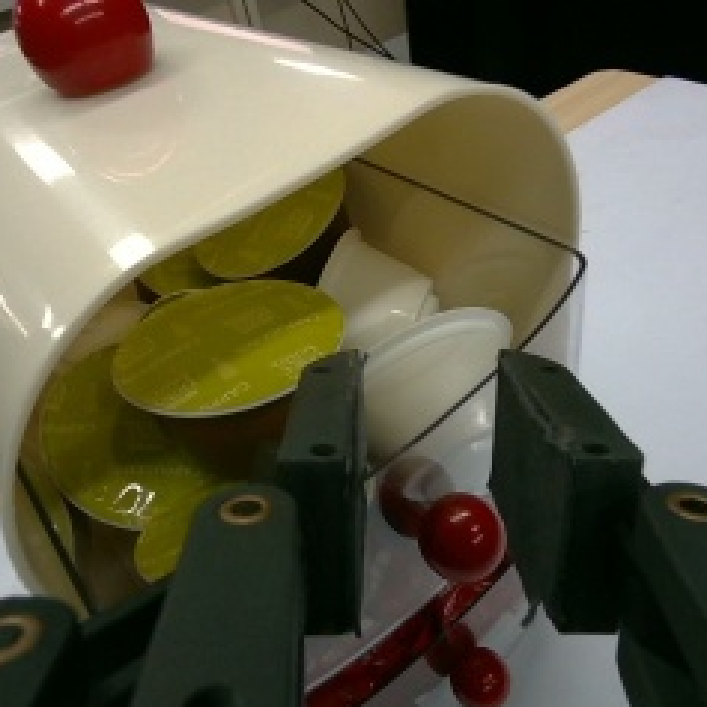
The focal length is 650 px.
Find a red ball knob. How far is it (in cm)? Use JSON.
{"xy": [82, 37], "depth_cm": 12.3}
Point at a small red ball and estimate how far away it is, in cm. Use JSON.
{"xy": [460, 535], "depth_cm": 10.3}
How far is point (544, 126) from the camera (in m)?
0.123
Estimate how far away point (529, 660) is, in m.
0.239
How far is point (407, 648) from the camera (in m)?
0.158
